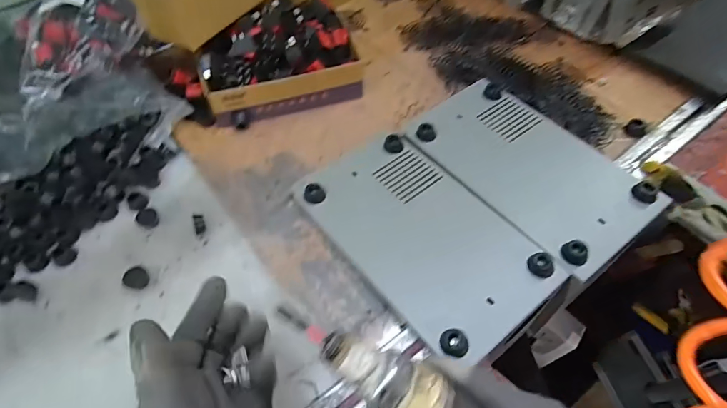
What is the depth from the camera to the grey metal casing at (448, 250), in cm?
43.9
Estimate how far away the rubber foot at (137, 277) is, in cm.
43.8
